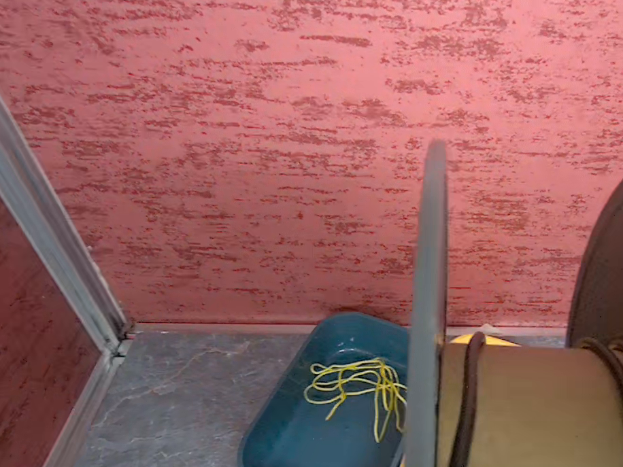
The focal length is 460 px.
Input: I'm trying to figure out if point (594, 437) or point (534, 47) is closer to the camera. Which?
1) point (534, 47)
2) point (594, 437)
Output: 2
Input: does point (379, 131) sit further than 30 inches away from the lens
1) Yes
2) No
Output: 2
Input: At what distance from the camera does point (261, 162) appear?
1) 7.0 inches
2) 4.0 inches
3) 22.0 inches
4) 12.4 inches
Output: 3
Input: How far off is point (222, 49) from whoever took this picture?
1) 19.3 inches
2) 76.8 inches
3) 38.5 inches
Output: 1
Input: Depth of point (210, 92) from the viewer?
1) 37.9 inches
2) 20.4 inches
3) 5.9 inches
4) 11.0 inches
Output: 2
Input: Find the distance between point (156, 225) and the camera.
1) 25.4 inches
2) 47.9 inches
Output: 1
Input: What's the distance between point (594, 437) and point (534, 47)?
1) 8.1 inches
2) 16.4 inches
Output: 2
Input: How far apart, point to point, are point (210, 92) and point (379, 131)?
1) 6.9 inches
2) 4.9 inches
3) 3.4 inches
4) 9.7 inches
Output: 1
